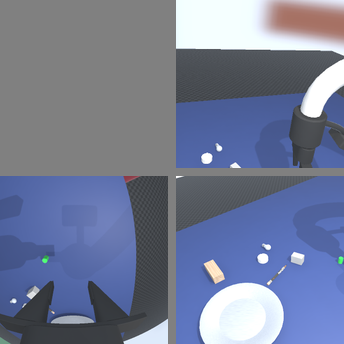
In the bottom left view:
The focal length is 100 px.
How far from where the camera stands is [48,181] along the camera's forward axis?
0.17 m

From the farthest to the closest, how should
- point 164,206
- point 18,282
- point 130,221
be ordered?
point 164,206, point 18,282, point 130,221

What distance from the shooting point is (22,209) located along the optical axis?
19.3cm

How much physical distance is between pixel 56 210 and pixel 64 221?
35mm

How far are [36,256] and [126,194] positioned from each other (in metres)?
0.30

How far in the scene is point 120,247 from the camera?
0.887 feet

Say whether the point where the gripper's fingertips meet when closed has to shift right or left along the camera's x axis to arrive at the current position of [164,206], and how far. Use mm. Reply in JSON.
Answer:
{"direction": "right", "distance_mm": 1179}

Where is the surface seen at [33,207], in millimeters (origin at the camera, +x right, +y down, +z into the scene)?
(-120, -130, 197)

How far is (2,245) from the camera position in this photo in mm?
223

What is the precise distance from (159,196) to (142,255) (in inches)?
34.91

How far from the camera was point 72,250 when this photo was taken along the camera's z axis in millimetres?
259

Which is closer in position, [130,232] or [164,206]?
[130,232]

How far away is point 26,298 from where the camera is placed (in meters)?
0.32

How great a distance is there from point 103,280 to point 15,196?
36.0cm

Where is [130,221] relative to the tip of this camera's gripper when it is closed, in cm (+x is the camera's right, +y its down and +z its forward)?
(14.8, -13.7, 11.8)

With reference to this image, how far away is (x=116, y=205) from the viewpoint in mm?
220

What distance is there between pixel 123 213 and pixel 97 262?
0.512 feet

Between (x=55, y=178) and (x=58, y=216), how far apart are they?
0.328 feet

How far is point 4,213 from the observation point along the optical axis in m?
0.19

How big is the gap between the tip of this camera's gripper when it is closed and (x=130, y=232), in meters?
0.23

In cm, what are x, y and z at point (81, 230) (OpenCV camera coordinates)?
(-0.7, -7.3, 23.9)

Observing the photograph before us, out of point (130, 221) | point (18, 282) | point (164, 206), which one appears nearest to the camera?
point (130, 221)

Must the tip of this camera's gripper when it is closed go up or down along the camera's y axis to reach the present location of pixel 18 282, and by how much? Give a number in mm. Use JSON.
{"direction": "down", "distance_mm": 46}

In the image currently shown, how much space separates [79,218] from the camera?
0.738ft

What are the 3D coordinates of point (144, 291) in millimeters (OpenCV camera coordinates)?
(1159, 584, 1570)

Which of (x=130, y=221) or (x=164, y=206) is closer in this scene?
(x=130, y=221)
